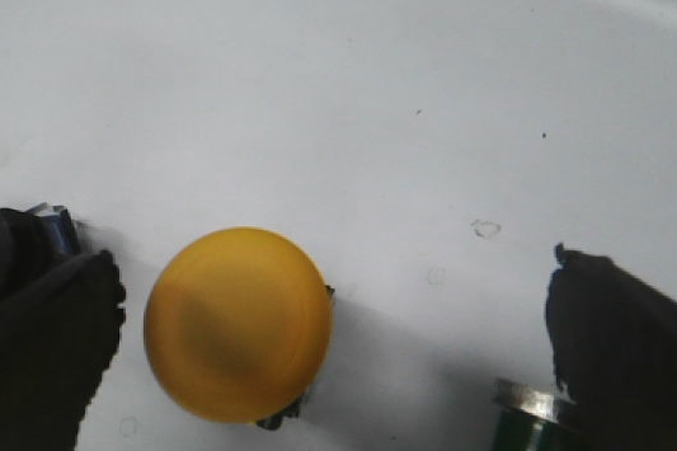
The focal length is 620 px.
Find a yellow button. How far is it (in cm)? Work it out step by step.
Location: (239, 308)
Endpoints: (238, 228), (238, 422)
Size in pixels = 422 − 228 = 194 px
Physical size ≈ 3.8 cm
Distance = focal length × physical size / size in pixels = 620 × 3.8 / 194 = 12.1 cm
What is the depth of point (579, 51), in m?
0.229
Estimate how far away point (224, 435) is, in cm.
18.6
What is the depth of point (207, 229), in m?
0.208
